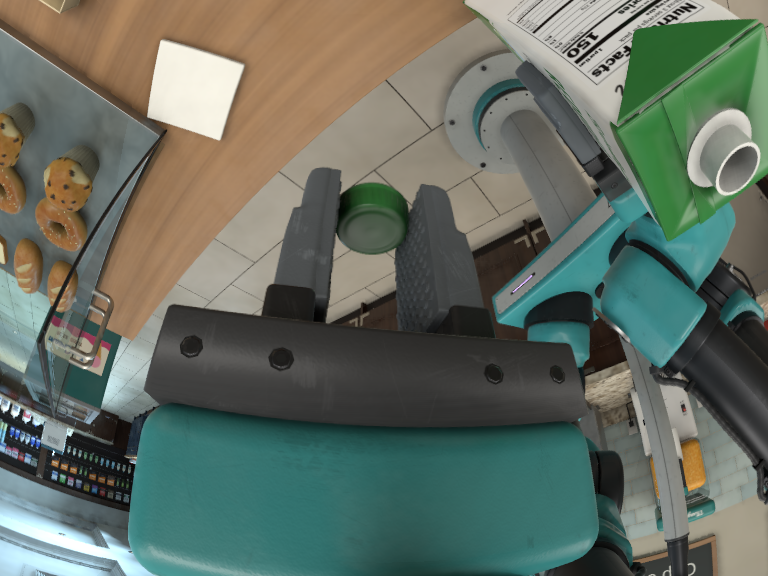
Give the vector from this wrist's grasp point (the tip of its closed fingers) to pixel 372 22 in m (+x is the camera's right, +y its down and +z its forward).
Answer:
(-0.005, -0.205, 0.116)

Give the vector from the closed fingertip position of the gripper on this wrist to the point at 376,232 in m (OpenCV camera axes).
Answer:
(0.002, 0.008, -0.007)

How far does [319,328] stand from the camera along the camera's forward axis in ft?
0.221

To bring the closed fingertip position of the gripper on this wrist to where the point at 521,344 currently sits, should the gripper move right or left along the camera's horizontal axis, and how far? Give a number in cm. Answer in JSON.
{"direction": "right", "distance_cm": 3.7}

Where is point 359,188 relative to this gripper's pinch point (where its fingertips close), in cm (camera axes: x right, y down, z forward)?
(-0.4, -0.7, -1.3)

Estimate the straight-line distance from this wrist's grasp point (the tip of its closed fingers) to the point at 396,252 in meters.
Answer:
0.020

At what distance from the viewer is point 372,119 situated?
121.7 centimetres

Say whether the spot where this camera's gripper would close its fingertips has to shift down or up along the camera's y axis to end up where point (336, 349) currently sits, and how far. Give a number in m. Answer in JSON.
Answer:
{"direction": "down", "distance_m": 0.039}

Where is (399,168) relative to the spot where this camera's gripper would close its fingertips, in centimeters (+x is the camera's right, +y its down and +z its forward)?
(7.0, -47.4, 127.9)

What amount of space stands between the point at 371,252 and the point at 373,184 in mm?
26

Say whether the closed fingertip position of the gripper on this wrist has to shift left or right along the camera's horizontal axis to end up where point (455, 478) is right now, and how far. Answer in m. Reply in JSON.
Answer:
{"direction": "right", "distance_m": 0.017}

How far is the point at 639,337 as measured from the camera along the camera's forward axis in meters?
0.215

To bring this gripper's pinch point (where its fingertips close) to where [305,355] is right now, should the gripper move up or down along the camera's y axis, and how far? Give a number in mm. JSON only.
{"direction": "down", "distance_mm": 40}

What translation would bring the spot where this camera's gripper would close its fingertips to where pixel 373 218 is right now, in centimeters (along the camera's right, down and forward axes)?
(0.1, 0.4, -1.2)

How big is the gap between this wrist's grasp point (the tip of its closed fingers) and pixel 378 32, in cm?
23.5

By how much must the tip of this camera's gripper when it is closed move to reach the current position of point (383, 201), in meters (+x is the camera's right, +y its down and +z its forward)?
(0.005, -0.001, -0.016)

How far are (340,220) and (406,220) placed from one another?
2.3cm

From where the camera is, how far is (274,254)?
5.996 feet

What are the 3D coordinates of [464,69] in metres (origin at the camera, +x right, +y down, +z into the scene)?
(0.281, -0.763, 1.034)

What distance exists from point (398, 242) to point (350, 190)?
0.025 m
